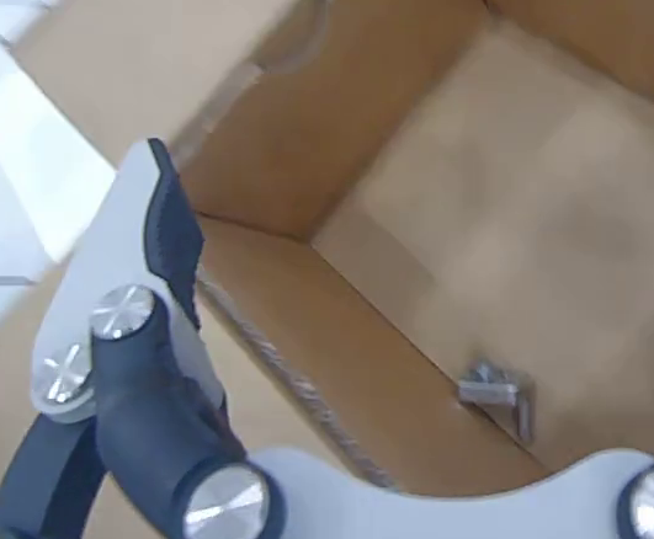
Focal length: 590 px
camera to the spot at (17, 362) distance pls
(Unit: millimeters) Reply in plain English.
The spot at (17, 362) lies at roughly 313 millimeters from the camera.
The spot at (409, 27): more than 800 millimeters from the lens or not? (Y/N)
N
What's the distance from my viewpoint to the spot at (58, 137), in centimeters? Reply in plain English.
In this image, the depth of the spot at (58, 137) is roughly 57.8 centimeters.
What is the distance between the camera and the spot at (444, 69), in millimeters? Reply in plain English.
The spot at (444, 69) is at a depth of 397 millimeters.
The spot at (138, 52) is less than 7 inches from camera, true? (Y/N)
N
